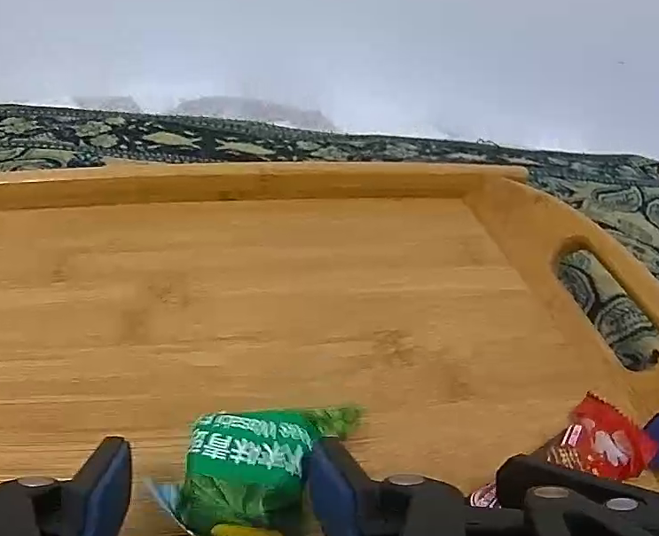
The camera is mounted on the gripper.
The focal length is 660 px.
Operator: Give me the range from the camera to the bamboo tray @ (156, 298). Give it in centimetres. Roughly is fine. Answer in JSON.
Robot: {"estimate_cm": 26}
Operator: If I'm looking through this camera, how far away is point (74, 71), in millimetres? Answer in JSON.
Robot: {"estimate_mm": 483}
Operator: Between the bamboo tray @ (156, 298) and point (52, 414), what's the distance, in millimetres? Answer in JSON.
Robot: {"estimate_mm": 72}
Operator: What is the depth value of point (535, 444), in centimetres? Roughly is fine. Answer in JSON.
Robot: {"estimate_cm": 22}
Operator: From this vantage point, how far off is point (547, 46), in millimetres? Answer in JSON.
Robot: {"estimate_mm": 532}
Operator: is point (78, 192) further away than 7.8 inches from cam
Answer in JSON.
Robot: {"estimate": true}
